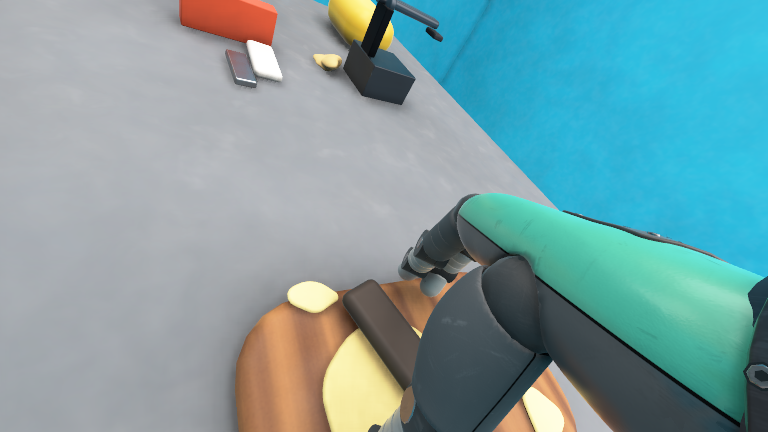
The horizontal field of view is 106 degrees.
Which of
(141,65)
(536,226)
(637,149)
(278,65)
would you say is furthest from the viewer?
(637,149)

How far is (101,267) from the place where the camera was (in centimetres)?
18.9

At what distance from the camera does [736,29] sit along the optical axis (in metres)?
1.397

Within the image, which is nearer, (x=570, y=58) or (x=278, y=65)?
(x=278, y=65)

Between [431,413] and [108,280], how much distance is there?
211 mm

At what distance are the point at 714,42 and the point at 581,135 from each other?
0.669 m

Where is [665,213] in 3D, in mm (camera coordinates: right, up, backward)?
(1557, 14, -1627)

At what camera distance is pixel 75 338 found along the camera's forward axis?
6.37 inches

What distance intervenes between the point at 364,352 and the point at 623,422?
16.7 cm

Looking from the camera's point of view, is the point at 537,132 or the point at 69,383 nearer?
the point at 69,383

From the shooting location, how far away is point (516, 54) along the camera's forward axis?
223.4 centimetres

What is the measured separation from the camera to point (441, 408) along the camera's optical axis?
3.80 inches

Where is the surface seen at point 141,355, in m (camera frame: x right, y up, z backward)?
(-0.140, -0.080, -0.170)

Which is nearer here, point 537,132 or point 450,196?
point 450,196

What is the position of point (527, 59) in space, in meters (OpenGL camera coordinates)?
(1.060, 1.156, -2.171)

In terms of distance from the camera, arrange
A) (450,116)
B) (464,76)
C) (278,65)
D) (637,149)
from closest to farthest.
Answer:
(278,65)
(450,116)
(637,149)
(464,76)

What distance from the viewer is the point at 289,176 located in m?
0.322

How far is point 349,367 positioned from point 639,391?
0.556 feet

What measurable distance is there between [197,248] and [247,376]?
0.107m

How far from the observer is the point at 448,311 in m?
0.098

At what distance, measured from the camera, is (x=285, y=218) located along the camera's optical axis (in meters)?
0.281

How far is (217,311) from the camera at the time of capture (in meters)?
0.202

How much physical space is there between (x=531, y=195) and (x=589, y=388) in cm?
60.4
